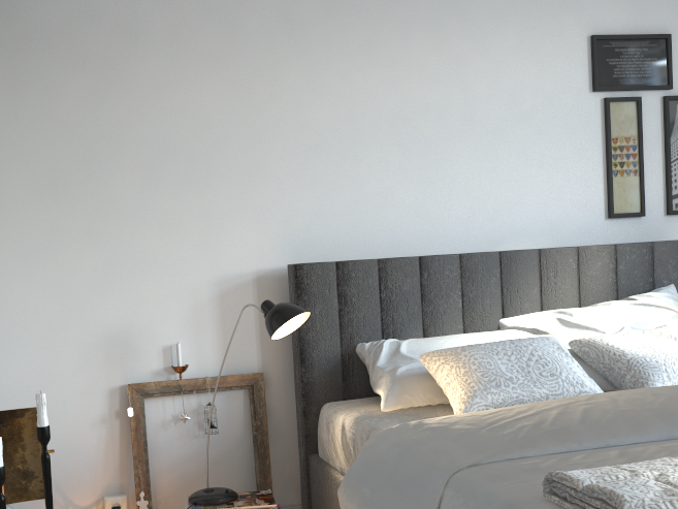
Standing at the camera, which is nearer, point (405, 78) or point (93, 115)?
point (93, 115)

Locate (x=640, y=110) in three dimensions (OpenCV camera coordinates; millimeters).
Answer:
(1265, -599, 4030)

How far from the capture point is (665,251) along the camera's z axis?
12.7ft

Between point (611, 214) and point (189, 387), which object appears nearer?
point (189, 387)

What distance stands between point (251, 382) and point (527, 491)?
5.68ft

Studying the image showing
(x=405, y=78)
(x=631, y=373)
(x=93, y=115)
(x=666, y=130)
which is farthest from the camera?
(x=666, y=130)

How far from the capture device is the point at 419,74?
3.78m

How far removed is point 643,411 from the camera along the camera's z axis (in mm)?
2478

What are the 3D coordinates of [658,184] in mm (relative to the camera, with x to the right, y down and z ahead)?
(1362, -294, 4069)

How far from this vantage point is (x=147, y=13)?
349 cm

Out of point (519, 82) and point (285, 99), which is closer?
point (285, 99)

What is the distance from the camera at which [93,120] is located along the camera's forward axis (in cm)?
342

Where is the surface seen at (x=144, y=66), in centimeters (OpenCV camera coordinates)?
(-74, -71, 348)

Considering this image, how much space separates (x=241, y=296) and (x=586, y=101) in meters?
1.67

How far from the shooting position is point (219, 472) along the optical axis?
3.52m

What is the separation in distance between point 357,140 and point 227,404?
1.16m

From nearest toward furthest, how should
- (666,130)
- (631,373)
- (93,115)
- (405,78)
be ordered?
1. (631,373)
2. (93,115)
3. (405,78)
4. (666,130)

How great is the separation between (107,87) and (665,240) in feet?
7.94

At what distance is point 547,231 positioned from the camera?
3.92 metres

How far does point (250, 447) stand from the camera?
3.56 metres

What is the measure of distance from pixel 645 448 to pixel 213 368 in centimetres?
176

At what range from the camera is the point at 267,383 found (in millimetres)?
3582

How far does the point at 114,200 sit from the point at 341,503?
1505 millimetres
